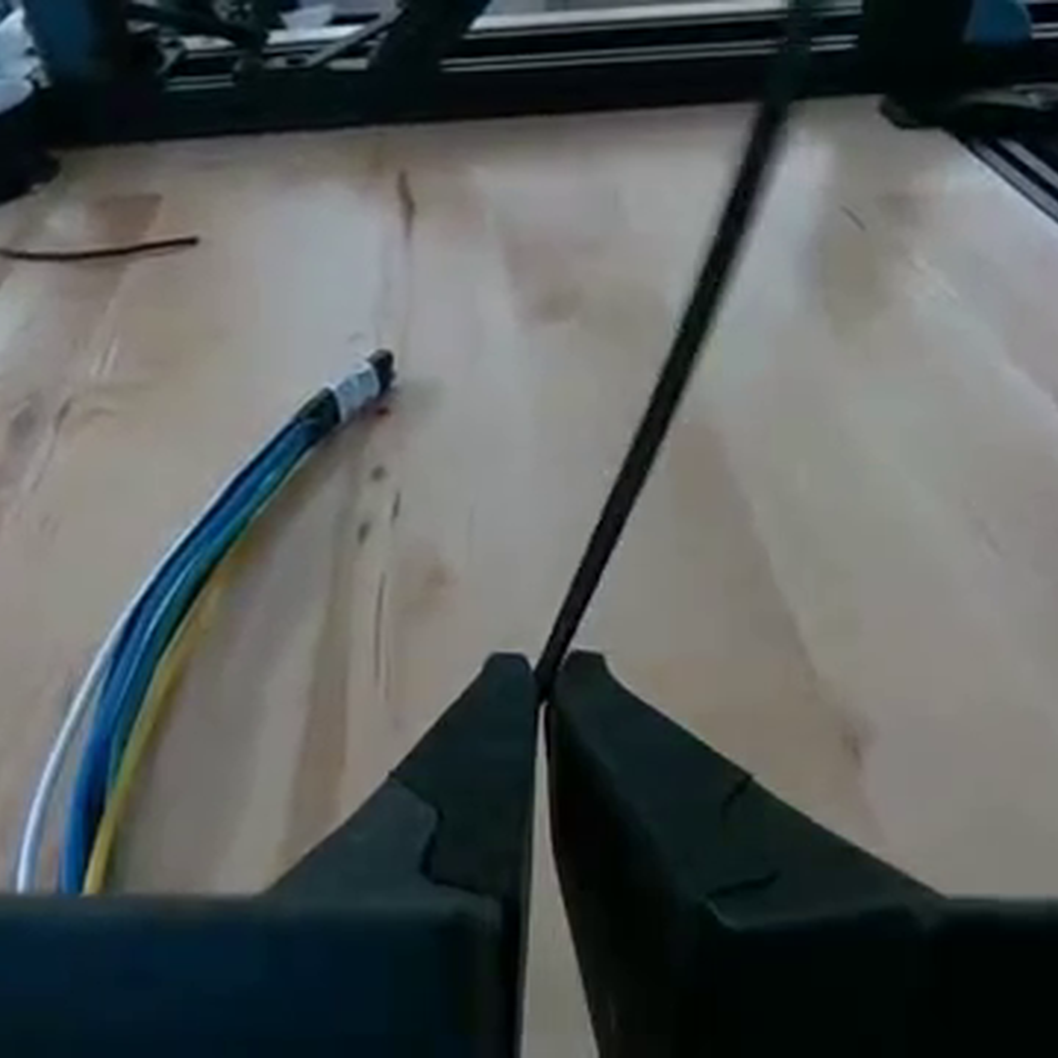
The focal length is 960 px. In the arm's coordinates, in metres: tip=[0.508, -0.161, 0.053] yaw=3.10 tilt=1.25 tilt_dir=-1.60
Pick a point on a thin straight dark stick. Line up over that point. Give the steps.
Thin straight dark stick: at (792, 63)
Spot straight below the gripper: (525, 941)
Offset right in the image ≈ 0.140 m
Offset up in the image ≈ 0.373 m
Image right, in the arm's axes = (cos(yaw), sin(yaw)) = (cos(3.10), sin(3.10)) = (-0.999, 0.042)
Image up, in the arm's axes = (-sin(yaw), cos(yaw)) = (-0.042, -0.999)
Move = offset right × image right + offset up × image up = 0.140 × (-0.999, 0.042) + 0.373 × (-0.042, -0.999) = (-0.156, -0.367) m
Target = tip + move = (0.508, -0.161) + (-0.156, -0.367) = (0.352, -0.528) m
Distance to move = √((-0.156)² + (-0.367)²) = 0.399 m
Already lined up (within 0.02 m)? 0.399 ≥ 0.02, so no
